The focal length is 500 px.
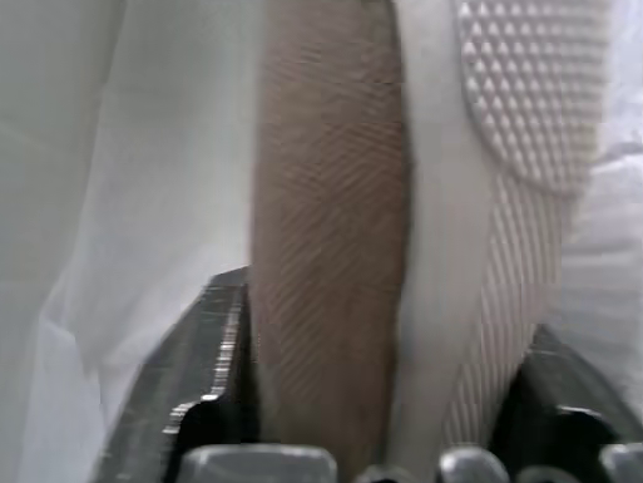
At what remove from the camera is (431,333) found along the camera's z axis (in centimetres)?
5.7

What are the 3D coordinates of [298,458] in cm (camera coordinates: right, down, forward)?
(-0.2, 2.3, 5.2)

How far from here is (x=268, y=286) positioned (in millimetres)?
59

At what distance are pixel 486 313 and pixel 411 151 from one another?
0.067 ft

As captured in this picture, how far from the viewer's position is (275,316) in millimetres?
59

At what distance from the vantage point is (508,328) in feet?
0.192

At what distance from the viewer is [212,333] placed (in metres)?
0.064

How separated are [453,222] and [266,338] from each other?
1.01 inches

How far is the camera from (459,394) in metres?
0.059

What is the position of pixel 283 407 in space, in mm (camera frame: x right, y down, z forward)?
(-5, 20, 59)

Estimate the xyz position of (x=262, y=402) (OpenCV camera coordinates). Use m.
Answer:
(-0.007, 0.020, 0.061)

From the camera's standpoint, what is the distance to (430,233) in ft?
0.181

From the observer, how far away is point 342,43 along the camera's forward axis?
2.16 inches

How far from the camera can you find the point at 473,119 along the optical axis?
0.054 m

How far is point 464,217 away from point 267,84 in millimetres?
27
